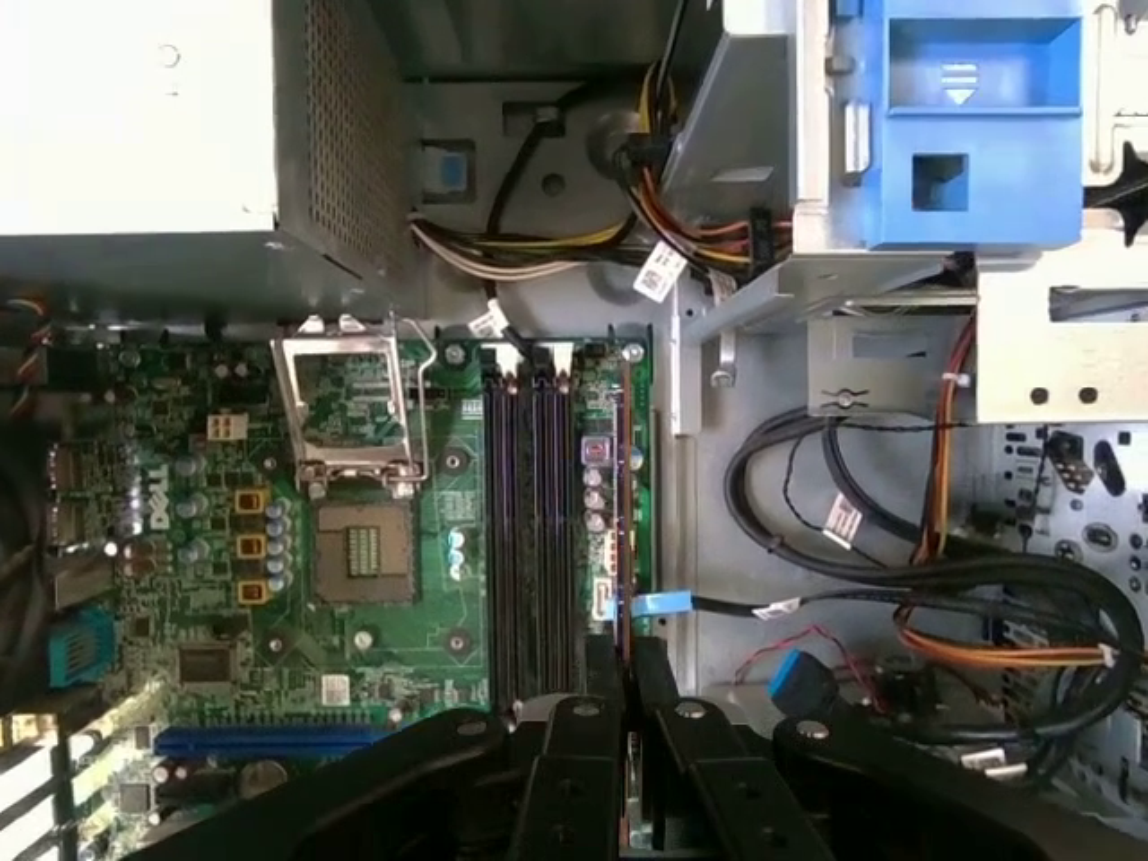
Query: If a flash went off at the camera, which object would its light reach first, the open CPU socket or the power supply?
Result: The power supply
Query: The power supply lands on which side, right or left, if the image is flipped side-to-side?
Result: Right
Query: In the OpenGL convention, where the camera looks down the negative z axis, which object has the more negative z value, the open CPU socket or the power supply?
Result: The open CPU socket
